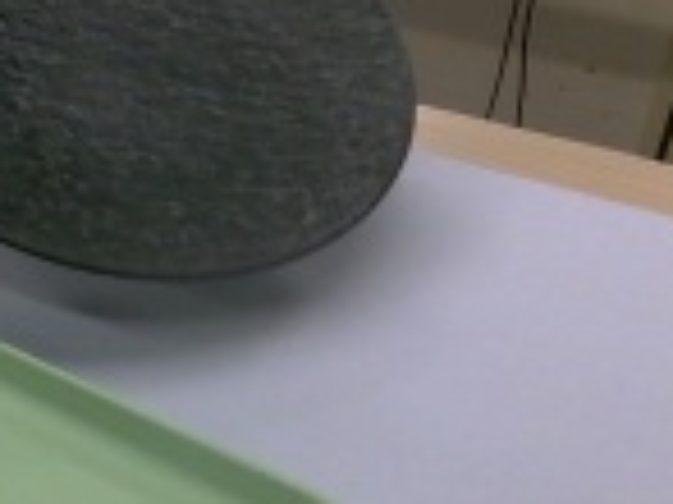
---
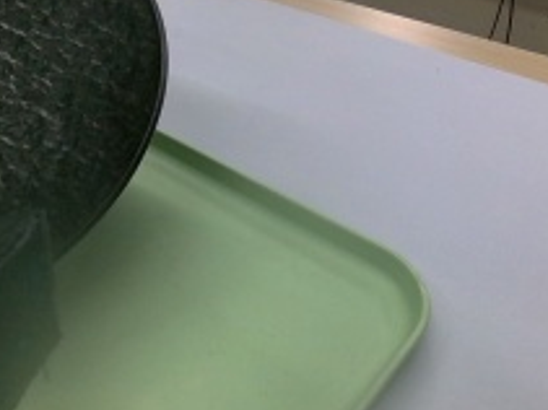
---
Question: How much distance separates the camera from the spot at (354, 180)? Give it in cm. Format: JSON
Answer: {"estimate_cm": 30.9}

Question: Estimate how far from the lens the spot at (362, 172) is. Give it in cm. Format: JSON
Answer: {"estimate_cm": 31.4}

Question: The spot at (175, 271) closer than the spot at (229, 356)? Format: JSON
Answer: {"estimate": false}

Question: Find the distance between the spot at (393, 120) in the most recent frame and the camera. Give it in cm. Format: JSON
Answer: {"estimate_cm": 35.8}

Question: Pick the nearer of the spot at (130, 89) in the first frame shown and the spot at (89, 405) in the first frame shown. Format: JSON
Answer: {"estimate": "spot at (89, 405) in the first frame shown"}

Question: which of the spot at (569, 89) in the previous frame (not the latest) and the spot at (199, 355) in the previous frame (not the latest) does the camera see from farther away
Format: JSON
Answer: {"estimate": "spot at (569, 89) in the previous frame (not the latest)"}

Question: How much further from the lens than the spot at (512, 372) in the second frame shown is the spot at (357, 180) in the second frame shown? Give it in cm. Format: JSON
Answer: {"estimate_cm": 9.3}

